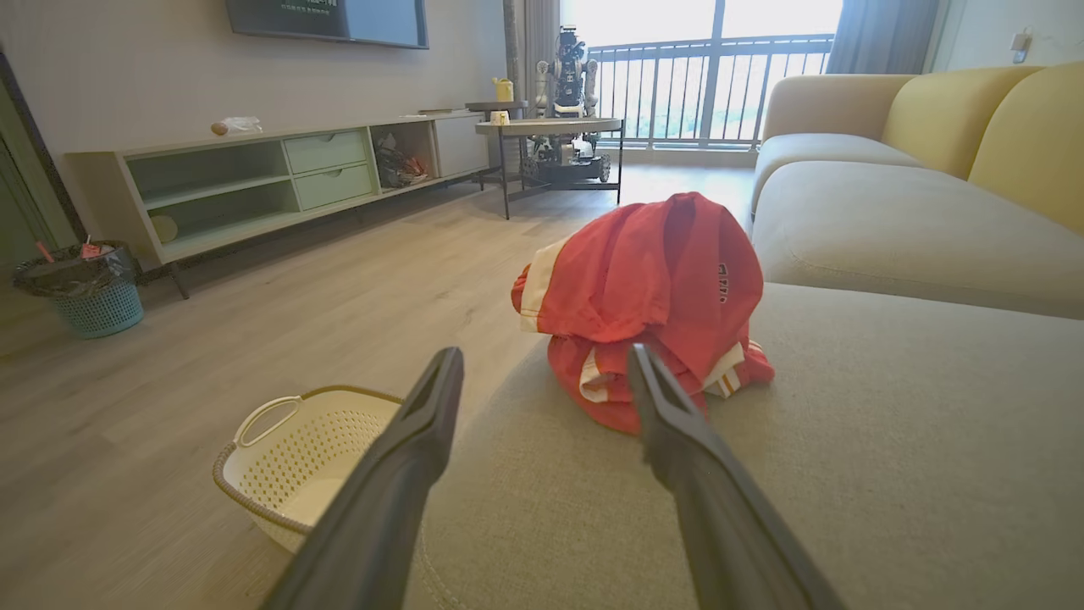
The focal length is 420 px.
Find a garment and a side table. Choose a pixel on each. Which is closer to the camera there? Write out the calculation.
Garment: pixel (651, 297), depth ≈ 27.0 cm
Side table: pixel (550, 127), depth ≈ 201.3 cm
Depths: 27.0 < 201.3
Closer: garment
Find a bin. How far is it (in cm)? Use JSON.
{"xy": [85, 289], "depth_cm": 116.4}
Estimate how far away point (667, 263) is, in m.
0.281
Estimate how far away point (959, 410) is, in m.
0.279
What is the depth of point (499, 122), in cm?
210.6
